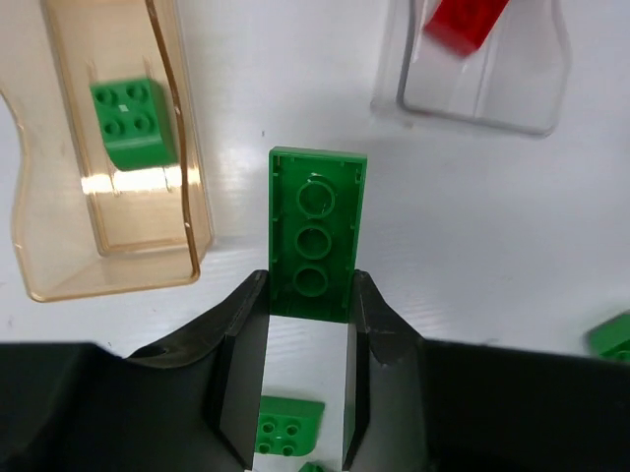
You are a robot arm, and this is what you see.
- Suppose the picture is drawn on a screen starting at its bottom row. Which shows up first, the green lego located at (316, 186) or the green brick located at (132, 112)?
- the green lego
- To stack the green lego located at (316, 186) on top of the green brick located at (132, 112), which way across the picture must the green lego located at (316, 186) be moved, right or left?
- left
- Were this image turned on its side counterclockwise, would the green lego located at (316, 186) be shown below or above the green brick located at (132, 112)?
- above
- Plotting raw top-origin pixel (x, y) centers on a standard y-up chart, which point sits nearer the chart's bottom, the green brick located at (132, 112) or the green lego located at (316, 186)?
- the green brick
